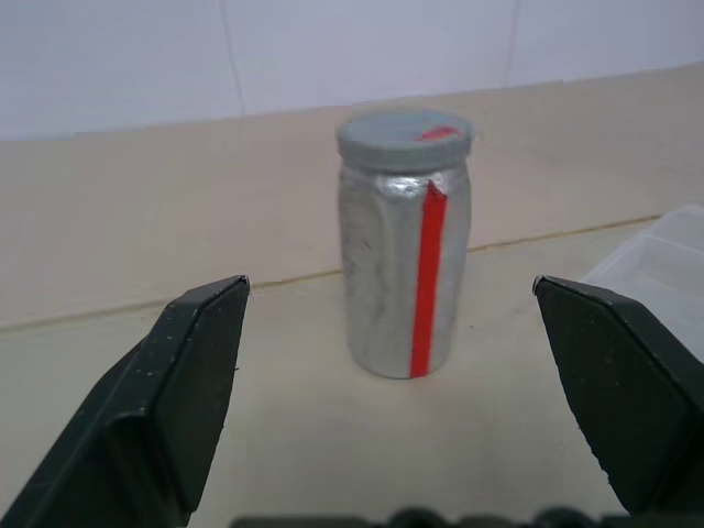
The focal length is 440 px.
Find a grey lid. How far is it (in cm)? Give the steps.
Location: (402, 140)
Opposite edges: (338, 141), (471, 141)
Apparent size = 471 - 338 = 133 px
Actual size ≈ 4.8 cm
Depth = focal length × actual size / apparent size = 440 × 4.8 / 133 = 15.9 cm
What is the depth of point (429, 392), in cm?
19.7
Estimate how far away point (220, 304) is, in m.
0.08
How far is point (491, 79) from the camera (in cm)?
63.3
